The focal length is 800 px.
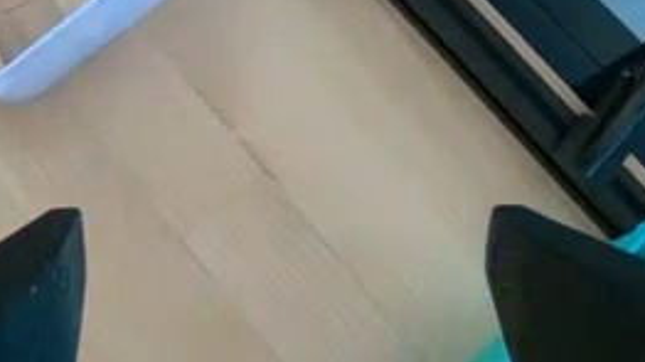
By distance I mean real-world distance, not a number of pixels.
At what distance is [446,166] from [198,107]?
115 mm

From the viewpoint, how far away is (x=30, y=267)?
82mm

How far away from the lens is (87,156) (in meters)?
0.345

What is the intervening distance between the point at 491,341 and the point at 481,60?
0.122m

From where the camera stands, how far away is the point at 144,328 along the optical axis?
33.6 cm

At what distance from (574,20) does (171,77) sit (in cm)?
56.1

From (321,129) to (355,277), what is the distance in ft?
0.219

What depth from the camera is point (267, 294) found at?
0.348m

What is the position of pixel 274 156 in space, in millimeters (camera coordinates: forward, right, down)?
(359, -22, -11)

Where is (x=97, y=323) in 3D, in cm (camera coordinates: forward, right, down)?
(33.3, -9.5, 6.0)

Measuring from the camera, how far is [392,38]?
1.235ft

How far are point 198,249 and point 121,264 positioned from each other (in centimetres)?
3.3

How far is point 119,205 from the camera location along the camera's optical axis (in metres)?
0.343

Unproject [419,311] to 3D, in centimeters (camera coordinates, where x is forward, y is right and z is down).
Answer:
(35.7, 4.0, 5.5)

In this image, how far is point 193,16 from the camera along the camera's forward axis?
0.363 m

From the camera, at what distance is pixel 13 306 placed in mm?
74

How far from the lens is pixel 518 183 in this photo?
0.374 m

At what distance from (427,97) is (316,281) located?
9.9 cm
